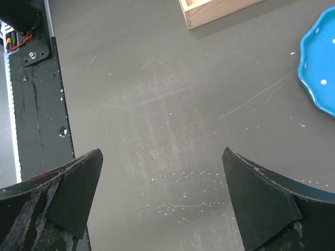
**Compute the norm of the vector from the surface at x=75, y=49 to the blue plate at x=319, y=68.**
roughly 16.8 inches

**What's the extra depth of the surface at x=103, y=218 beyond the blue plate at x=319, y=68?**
roughly 1.9 inches

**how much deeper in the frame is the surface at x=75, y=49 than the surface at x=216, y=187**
roughly 4.1 inches

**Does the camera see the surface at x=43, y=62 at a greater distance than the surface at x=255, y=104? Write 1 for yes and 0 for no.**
1

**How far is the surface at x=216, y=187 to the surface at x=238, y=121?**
roughly 4.2 inches

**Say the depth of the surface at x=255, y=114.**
roughly 12.3 inches

